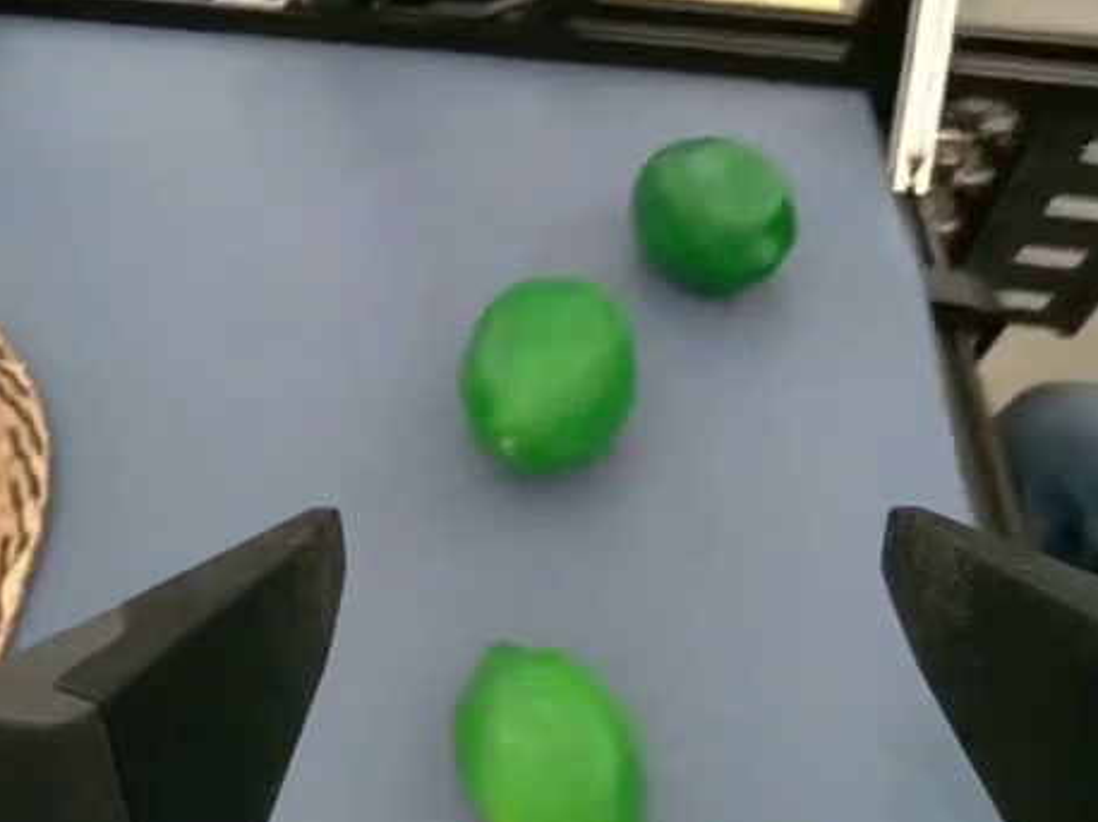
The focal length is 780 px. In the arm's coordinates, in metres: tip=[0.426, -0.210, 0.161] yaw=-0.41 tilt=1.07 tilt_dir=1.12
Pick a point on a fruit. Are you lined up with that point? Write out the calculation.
Fruit: pixel (550, 768)
Going straight down, the gripper lands at: (546, 794)
Offset right in the picture ≈ 0.000 m
Offset up in the picture ≈ 0.007 m
Picture right, in the arm's axes = (cos(yaw), sin(yaw)) = (cos(-0.41), sin(-0.41)) = (0.917, -0.399)
Picture up, in the arm's axes = (-sin(yaw), cos(yaw)) = (0.399, 0.917)
Move = offset right × picture right + offset up × picture up = 0.000 × (0.917, -0.399) + 0.007 × (0.399, 0.917) = (0.003, 0.006) m
New position = tip + move = (0.426, -0.210) + (0.003, 0.006) = (0.429, -0.204) m
Length of the move = √(0.003² + 0.006²) = 0.007 m
Lined up (within 0.02 m)? 0.007 < 0.02, so yes
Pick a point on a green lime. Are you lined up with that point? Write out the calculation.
Green lime: pixel (715, 224)
Going straight down, the gripper lands at: (546, 794)
Offset right in the picture ≈ 0.077 m
Offset up in the picture ≈ 0.235 m
Picture right, in the arm's axes = (cos(yaw), sin(yaw)) = (cos(-0.41), sin(-0.41)) = (0.917, -0.399)
Picture up, in the arm's axes = (-sin(yaw), cos(yaw)) = (0.399, 0.917)
Move = offset right × picture right + offset up × picture up = 0.077 × (0.917, -0.399) + 0.235 × (0.399, 0.917) = (0.164, 0.185) m
New position = tip + move = (0.426, -0.210) + (0.164, 0.185) = (0.590, -0.025) m
Length of the move = √(0.164² + 0.185²) = 0.247 m
Lined up (within 0.02 m)? 0.247 ≥ 0.02, so no
